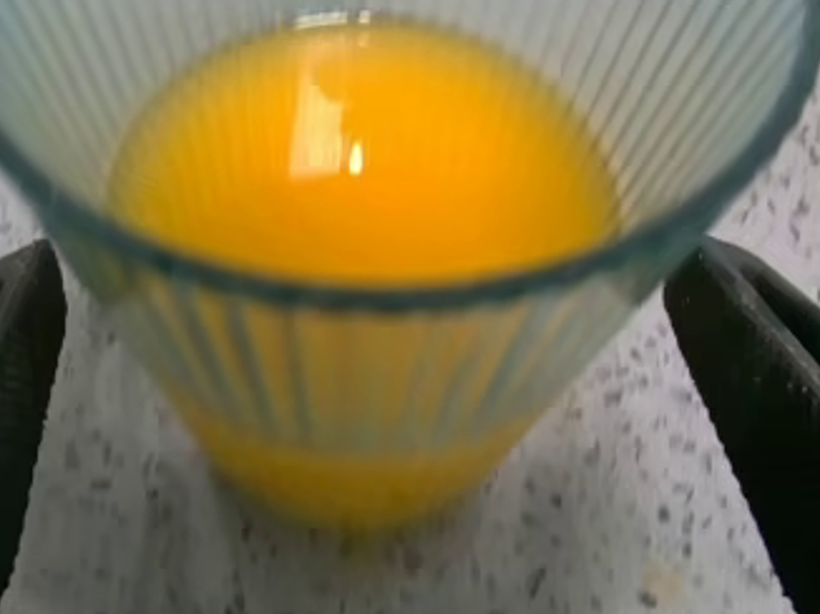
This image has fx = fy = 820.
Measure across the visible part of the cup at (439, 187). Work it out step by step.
True size ≈ 5.7 cm
Endpoints: (18, 187), (743, 187)
Size in the image = 743 - 18 = 725 px
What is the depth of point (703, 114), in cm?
8.9
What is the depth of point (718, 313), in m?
0.106
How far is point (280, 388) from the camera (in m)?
0.076
